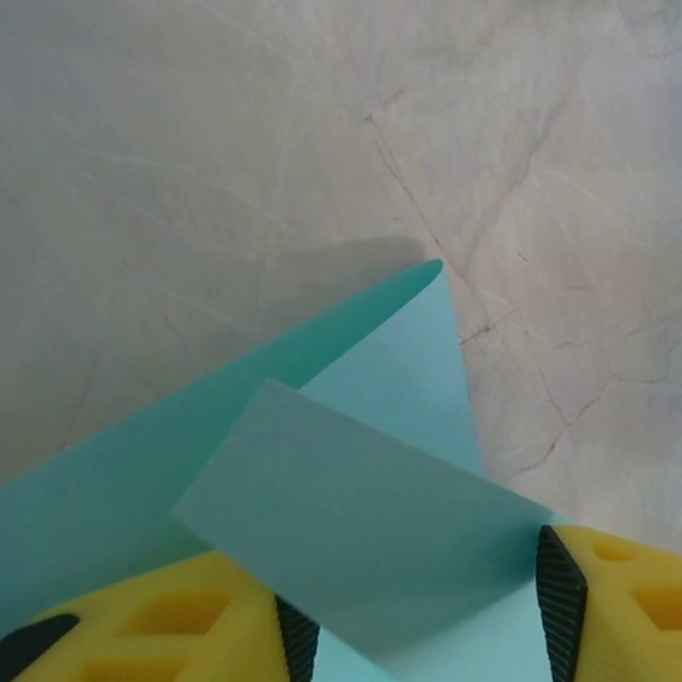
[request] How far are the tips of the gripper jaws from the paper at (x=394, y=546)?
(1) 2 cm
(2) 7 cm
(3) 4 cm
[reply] (1) 2 cm
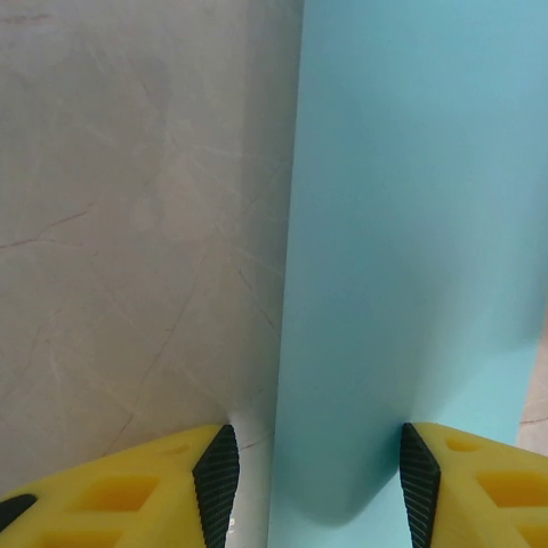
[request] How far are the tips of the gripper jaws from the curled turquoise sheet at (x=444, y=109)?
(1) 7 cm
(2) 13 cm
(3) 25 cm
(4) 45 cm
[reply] (1) 7 cm
